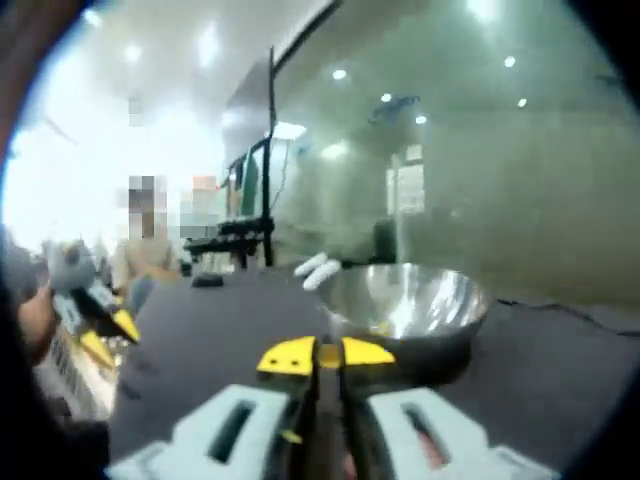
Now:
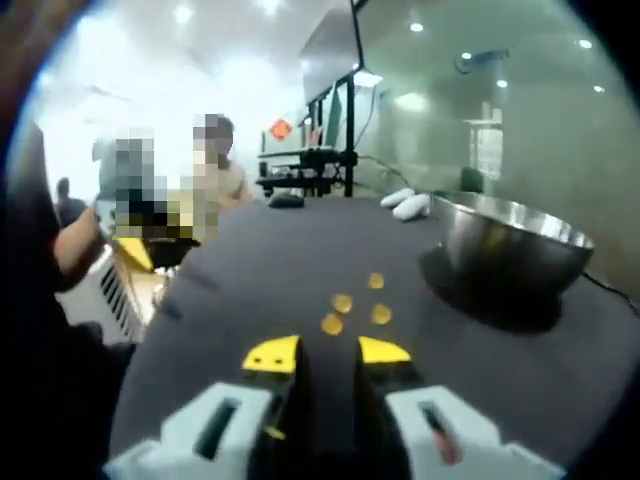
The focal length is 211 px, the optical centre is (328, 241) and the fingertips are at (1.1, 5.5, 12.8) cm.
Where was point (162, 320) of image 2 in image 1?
[124, 400]
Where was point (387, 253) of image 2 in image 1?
[303, 323]
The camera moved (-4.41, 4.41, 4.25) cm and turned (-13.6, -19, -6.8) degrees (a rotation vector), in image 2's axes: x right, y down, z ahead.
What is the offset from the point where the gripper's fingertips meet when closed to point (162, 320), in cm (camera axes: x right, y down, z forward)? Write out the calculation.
In image 1: (124, 400)
Lens distortion: too large to triangulate
Depth by eye ≈ 13.3 cm
Right of the camera ≈ -14.7 cm
Down from the camera ≈ 7.0 cm
Offset = (right, down, depth) - fingertips = (-14.7, 7.0, 13.3) - (1.1, 5.5, 12.8) = (-15.8, 1.5, 0.5) cm
Between the fingers? no
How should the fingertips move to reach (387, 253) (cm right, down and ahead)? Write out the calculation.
In image 1: (303, 323)
Lens distortion: too large to triangulate
Depth by eye ≈ 27.7 cm
Right of the camera ≈ 8.0 cm
Down from the camera ≈ 1.6 cm
Offset = (right, down, depth) - fingertips = (8.0, 1.6, 27.7) - (1.1, 5.5, 12.8) = (6.9, -3.9, 14.9) cm
Between the fingers? no
